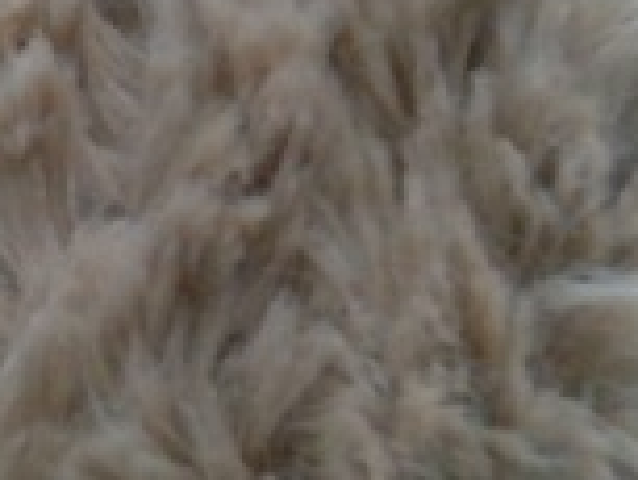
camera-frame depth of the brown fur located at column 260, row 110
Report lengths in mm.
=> Roughly 72 mm.
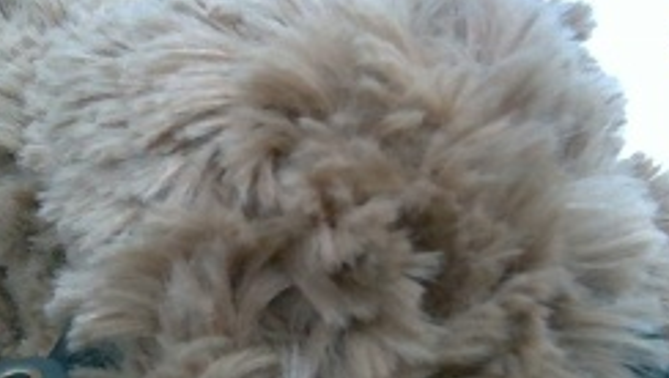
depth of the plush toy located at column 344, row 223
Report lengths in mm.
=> Roughly 68 mm.
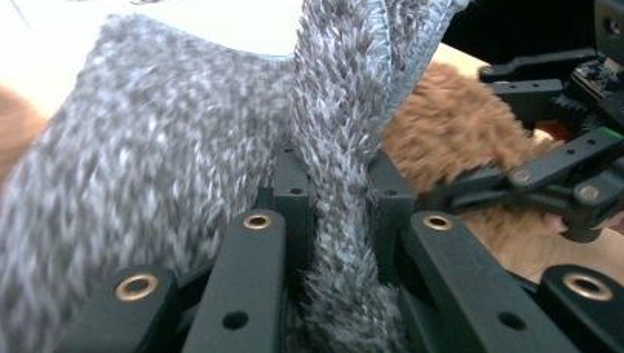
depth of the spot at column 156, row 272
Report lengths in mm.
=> Roughly 62 mm.
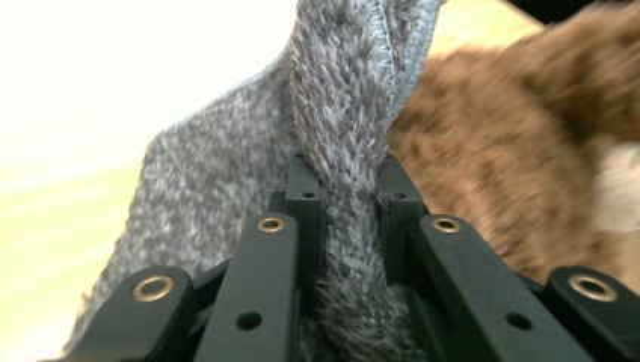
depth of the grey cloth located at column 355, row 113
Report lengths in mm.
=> Roughly 95 mm.
